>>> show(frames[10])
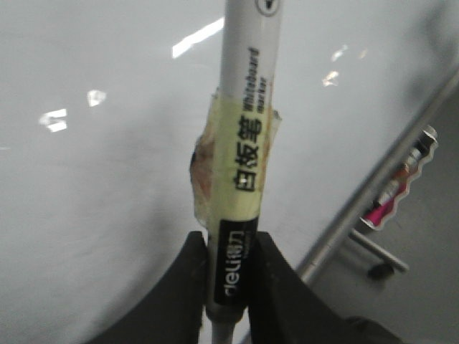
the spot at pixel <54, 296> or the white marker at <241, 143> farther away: The spot at pixel <54, 296>
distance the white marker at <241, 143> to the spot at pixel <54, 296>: 108 mm
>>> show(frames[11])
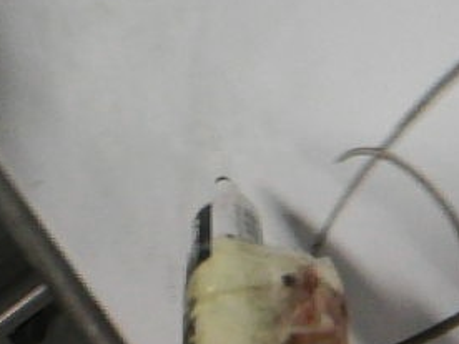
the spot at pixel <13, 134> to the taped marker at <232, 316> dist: 284 mm
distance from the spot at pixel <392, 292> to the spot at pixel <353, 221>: 21 mm
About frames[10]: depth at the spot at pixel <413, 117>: 313 mm
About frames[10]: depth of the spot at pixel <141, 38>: 159 mm
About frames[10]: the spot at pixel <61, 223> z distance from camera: 144 mm
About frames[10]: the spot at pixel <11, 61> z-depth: 128 mm
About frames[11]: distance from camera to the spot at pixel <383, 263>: 200 mm
